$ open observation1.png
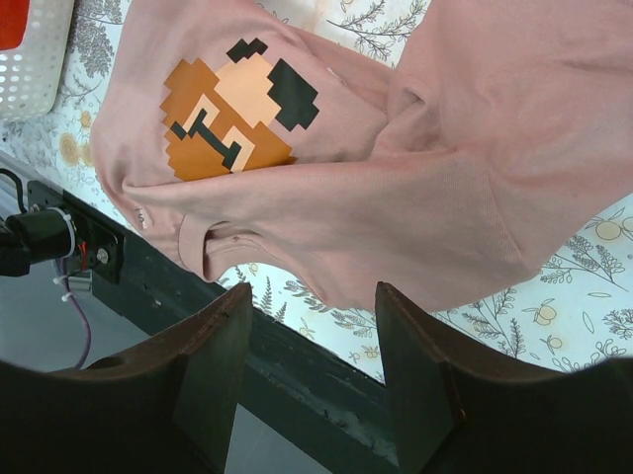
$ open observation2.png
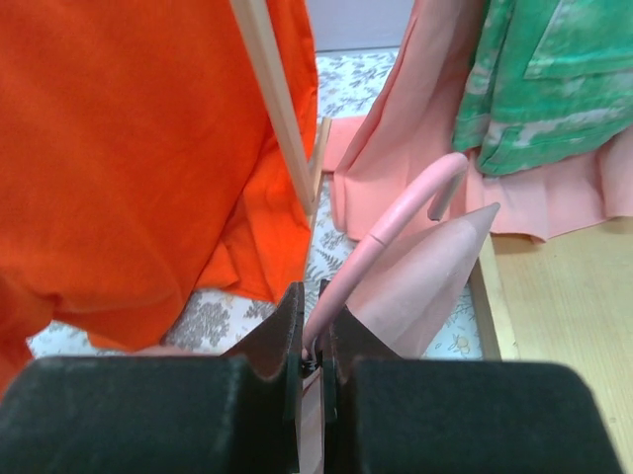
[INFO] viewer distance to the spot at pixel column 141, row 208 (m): 0.31
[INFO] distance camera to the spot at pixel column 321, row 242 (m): 0.46
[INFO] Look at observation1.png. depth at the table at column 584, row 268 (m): 0.22
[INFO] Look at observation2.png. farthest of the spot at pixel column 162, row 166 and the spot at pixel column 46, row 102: spot at pixel column 162, row 166
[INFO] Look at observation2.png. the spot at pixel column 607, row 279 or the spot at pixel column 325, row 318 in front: spot at pixel column 325, row 318
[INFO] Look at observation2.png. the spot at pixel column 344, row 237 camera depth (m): 0.46
